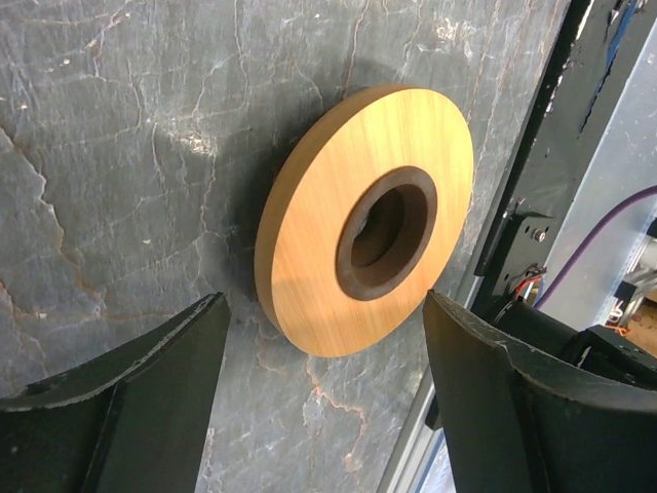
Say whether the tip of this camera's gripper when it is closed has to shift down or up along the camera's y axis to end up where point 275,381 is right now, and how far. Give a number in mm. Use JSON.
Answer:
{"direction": "down", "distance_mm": 49}

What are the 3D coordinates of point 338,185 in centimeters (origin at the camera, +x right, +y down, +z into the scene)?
(0.3, -2.1, 15.5)

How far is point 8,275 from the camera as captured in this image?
12.2 centimetres

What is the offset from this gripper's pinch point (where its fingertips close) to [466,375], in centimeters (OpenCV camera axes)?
(3.4, 1.1, -4.5)

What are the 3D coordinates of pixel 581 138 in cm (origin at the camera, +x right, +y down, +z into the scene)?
(19.8, -8.5, 34.4)

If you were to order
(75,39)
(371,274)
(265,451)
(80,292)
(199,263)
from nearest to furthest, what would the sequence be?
(75,39), (80,292), (199,263), (371,274), (265,451)

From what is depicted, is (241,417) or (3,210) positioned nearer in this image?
(3,210)

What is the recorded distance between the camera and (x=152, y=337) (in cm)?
10.2

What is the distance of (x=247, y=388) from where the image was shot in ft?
0.689

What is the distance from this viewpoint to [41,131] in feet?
0.371

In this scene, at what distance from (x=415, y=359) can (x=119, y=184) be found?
0.814ft

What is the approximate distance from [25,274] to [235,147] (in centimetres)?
7.4

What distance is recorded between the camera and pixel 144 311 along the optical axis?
6.10 inches

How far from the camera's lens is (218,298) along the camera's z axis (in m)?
0.137

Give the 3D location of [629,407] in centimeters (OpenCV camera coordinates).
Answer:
(3.6, 1.9, 5.2)

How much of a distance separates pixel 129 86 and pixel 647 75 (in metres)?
0.439

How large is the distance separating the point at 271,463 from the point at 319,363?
2.63 inches

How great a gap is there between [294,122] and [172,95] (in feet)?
0.154

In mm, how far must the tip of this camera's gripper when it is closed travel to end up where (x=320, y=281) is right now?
22

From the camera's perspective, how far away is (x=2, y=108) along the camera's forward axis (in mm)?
106

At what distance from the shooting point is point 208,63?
13.4cm

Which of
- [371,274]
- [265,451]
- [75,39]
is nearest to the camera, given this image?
[75,39]

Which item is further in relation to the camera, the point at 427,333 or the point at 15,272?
the point at 427,333

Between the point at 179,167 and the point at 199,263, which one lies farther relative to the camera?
the point at 199,263

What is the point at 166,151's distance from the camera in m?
0.137

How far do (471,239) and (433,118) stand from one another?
0.475 feet

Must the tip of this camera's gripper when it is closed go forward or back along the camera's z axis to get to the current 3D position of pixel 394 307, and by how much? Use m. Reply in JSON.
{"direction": "forward", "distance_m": 0.067}
